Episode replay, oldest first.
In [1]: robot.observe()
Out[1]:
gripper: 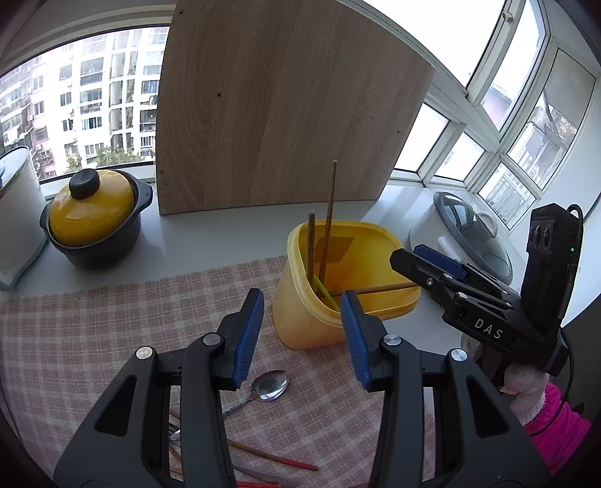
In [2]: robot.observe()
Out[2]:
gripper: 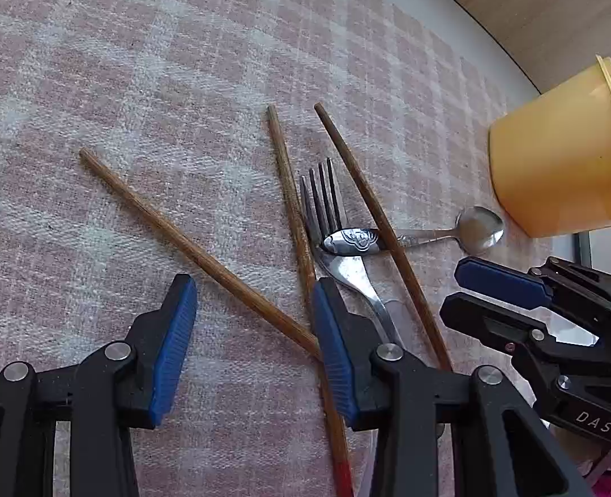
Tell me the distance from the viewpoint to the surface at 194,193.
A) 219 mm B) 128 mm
B
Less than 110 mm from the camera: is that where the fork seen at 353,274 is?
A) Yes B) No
B
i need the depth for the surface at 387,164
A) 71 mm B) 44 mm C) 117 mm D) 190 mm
D
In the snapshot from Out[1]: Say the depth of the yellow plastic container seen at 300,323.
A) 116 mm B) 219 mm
B
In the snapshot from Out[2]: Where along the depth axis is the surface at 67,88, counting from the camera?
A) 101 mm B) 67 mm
A
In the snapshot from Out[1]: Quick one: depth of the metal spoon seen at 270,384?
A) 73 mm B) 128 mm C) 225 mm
C
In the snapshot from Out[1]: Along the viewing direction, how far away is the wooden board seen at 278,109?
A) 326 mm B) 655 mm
A
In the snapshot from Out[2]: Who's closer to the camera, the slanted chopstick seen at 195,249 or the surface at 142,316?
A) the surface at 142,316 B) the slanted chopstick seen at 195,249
A
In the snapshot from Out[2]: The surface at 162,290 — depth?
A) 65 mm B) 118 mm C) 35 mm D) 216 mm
B
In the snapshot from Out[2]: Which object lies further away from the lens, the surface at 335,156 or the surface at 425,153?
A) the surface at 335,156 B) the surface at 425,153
B
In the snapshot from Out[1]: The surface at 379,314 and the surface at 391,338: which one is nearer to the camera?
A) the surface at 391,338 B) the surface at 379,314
A
